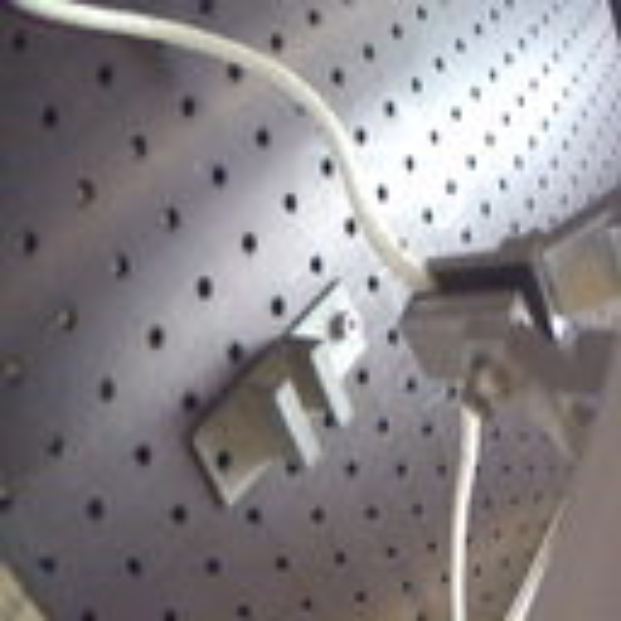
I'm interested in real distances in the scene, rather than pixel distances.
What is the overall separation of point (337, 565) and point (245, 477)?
2.79 inches

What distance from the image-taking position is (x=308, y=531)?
9.20 inches

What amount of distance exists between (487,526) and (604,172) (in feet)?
0.912

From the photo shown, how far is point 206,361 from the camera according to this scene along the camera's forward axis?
20.2cm

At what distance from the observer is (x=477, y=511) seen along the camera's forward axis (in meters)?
0.314

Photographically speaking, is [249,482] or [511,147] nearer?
[249,482]

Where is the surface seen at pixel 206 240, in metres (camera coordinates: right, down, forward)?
(-0.043, -0.022, 0.200)

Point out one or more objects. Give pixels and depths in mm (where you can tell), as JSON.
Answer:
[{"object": "fixture", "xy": [278, 405], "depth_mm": 188}, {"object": "white cable", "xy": [337, 128]}]

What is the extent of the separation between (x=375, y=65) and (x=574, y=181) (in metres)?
0.233

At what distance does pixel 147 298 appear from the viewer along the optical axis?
0.612 feet

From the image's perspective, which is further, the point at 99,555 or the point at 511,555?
the point at 511,555

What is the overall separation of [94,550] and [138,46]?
5.78 inches

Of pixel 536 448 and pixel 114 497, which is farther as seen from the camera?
pixel 536 448

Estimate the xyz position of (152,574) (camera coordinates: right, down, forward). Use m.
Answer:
(-0.066, 0.079, 0.189)

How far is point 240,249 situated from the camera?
209 mm

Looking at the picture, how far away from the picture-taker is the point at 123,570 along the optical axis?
0.182 metres

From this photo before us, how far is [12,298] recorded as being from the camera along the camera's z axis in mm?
156

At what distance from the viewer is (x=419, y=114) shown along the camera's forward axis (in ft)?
0.883
